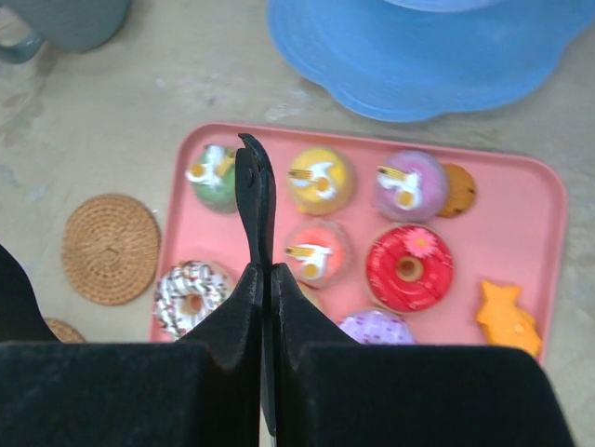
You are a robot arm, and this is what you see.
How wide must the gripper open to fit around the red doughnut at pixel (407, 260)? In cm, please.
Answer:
approx. 6 centimeters
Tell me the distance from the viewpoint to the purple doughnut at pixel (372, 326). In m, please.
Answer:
approx. 0.29 meters
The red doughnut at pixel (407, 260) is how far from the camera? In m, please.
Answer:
approx. 0.30 meters
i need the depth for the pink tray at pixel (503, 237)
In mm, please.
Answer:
approx. 307 millimeters
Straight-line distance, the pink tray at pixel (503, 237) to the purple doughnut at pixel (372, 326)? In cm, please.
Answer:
approx. 12 centimeters
